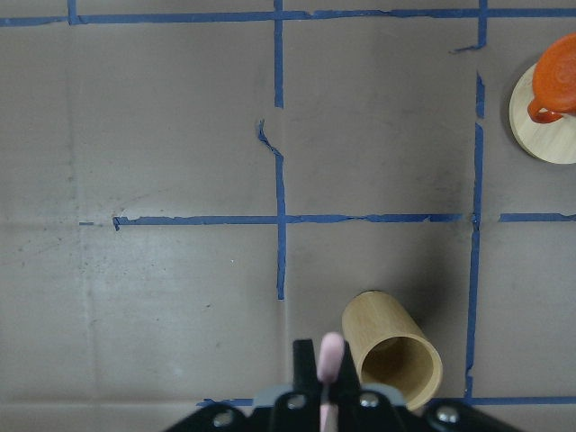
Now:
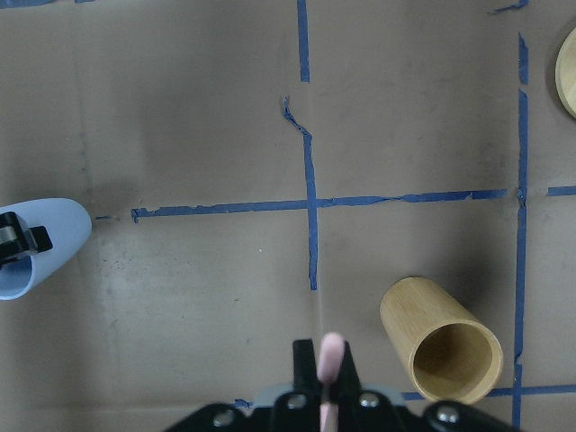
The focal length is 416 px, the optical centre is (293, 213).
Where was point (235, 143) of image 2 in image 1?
[212, 160]
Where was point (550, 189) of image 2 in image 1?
[502, 215]
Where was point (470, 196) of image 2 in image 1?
[428, 219]
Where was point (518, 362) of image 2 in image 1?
[470, 374]
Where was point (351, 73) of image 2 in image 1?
[322, 101]
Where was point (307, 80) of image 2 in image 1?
[281, 106]
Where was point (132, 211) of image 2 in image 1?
[114, 219]
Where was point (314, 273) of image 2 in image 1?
[281, 283]
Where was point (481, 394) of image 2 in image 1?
[421, 402]
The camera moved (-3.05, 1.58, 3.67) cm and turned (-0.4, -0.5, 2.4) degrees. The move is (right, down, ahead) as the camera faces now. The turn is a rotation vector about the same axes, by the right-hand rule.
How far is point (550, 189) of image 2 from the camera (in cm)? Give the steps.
Same point in image 1: (502, 215)
Lens distortion: small
With the camera's turn undone = (502, 215) rotated by (0.4, 0.5, -2.4) degrees = (506, 203)
Parallax in x = 506 - 550 = -44 px
Pixels from centre = 506 - 293 = 213 px
Depth = (focal length × move right - pixels from centre × move ahead) / parallax = (416 × (-3.05) - 213 × 3.67) / (-44) = (-1268.8 - 781.71) / (-44) = -2050.51 / (-44) = 46.6 cm
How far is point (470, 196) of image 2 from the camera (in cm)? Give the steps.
Same point in image 1: (428, 219)
Lens distortion: small
With the camera's turn undone = (428, 219) rotated by (0.4, 0.5, -2.4) degrees = (432, 210)
Parallax in x = 432 - 470 = -38 px
Pixels from centre = 432 - 293 = 139 px
Depth = (focal length × move right - pixels from centre × move ahead) / parallax = (416 × (-3.05) - 139 × 3.67) / (-38) = (-1268.8 - 510.13) / (-38) = -1778.93 / (-38) = 46.8 cm
